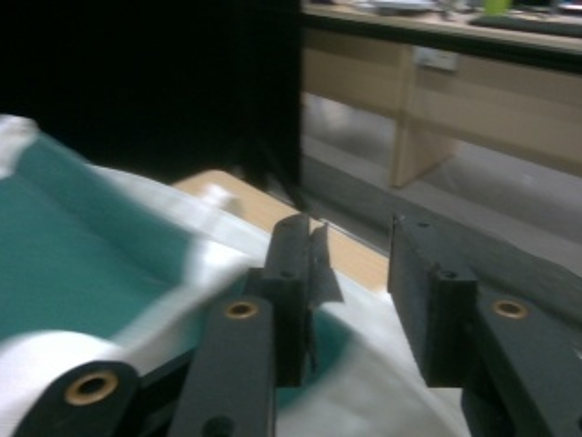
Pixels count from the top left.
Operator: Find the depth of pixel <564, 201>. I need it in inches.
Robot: Around 69.0 inches.
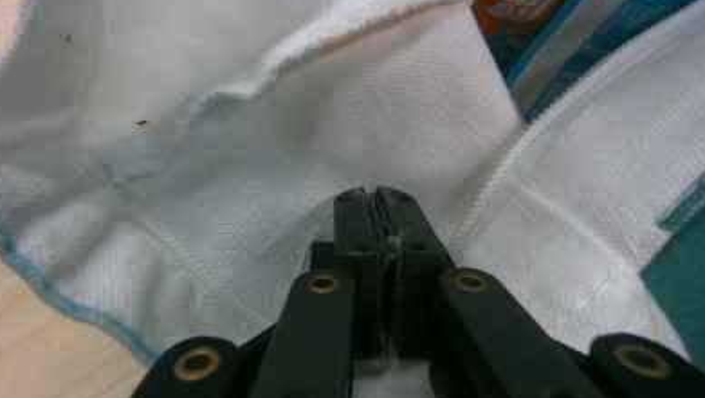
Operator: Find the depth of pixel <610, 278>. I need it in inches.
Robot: Around 3.9 inches.
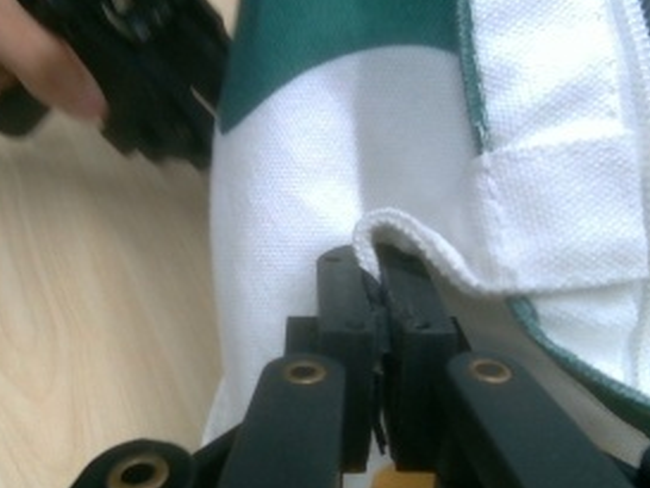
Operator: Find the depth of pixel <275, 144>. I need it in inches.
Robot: Around 4.9 inches.
